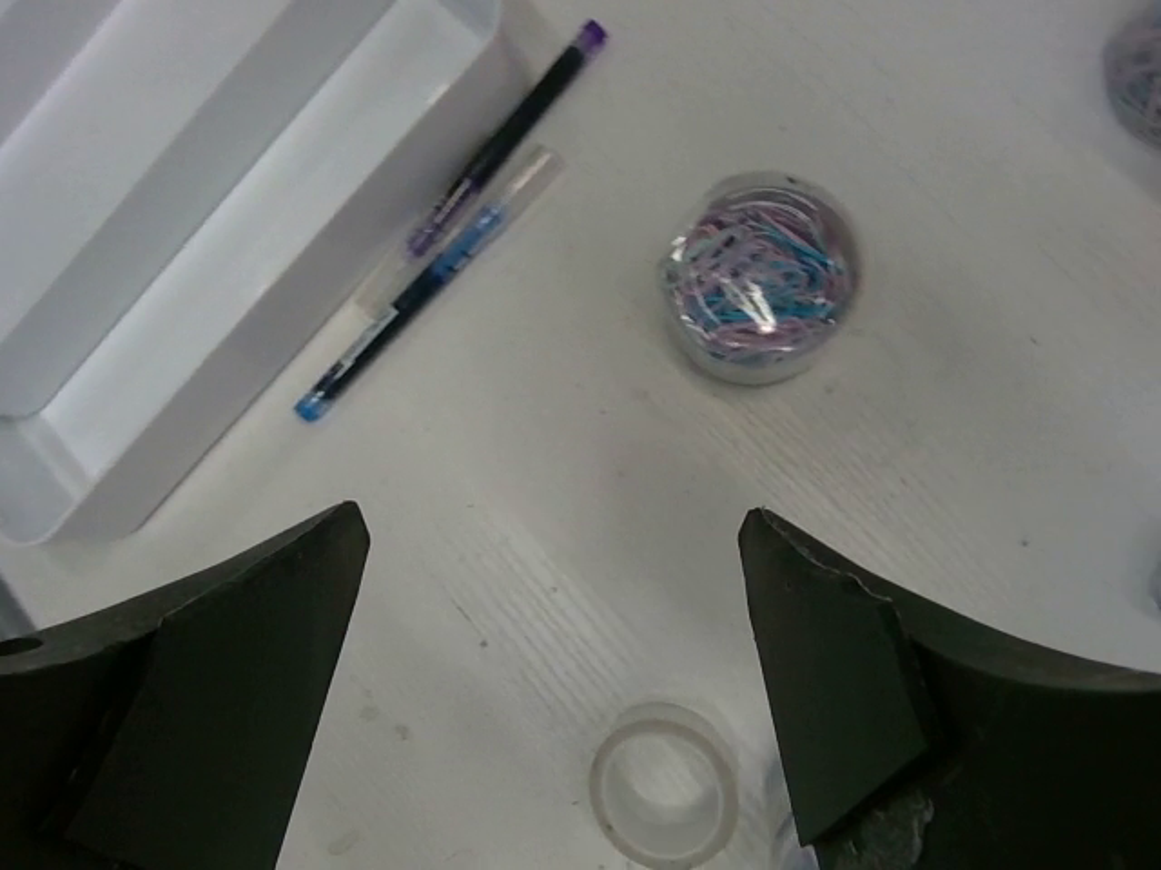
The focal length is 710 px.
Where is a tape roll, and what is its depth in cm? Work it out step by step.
Location: (655, 838)
Opposite edges: (590, 786), (737, 786)
Span in pixels = 737 - 590 = 147 px
Physical span ≈ 5.2 cm
Depth = focal length · physical span / span in pixels = 710 · 5.2 / 147 = 25.1 cm
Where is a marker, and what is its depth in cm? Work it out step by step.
Location: (541, 167)
Opposite edges: (304, 420), (554, 152)
Span in pixels = √((554 - 304)² + (420 - 152)²) = 367 px
Physical span ≈ 14.4 cm
Depth = focal length · physical span / span in pixels = 710 · 14.4 / 367 = 27.9 cm
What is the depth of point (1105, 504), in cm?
23.4
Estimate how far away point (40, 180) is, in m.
0.313
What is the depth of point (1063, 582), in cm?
23.5
